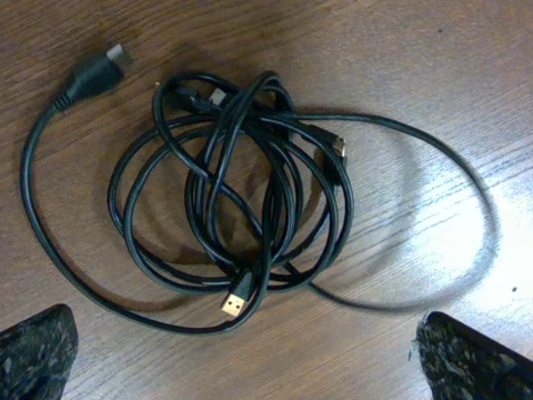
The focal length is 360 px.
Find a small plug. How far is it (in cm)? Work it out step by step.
Pixel: (98, 72)
Opposite edges: (62, 92), (130, 58)
Apparent size = √((130 - 62)² + (92 - 58)²) = 76 px
Real size ≈ 4.5 cm
Depth = focal length · real size / apparent size = 360 · 4.5 / 76 = 21.3 cm
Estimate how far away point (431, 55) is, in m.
0.251
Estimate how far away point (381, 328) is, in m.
0.298
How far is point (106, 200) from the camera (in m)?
0.233
